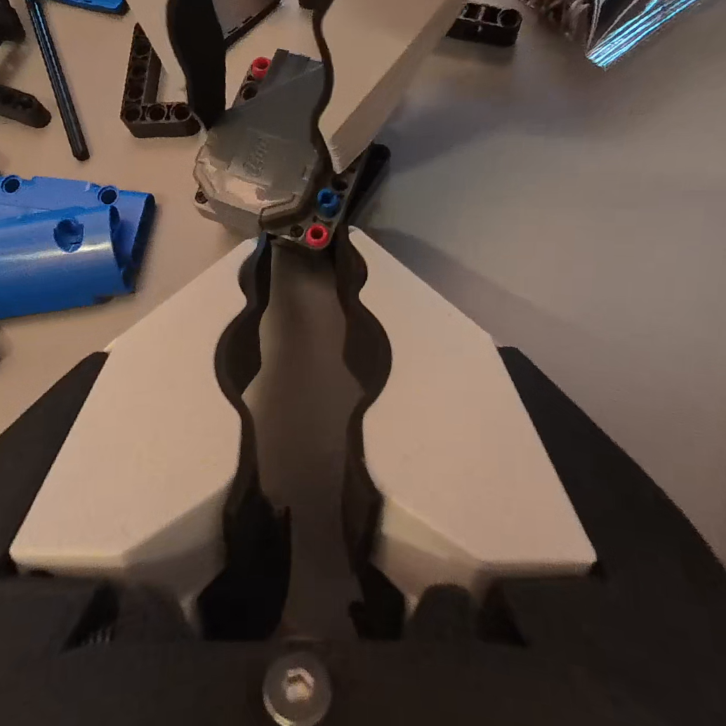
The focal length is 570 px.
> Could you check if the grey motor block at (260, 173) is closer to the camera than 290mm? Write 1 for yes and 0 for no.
1
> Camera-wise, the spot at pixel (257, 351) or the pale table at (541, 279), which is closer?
spot at pixel (257, 351)
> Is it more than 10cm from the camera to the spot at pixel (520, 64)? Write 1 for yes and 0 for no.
1
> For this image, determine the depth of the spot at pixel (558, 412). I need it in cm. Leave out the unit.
8.7
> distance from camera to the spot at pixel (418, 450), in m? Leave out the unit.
0.079
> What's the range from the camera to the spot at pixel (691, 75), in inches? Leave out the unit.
6.5
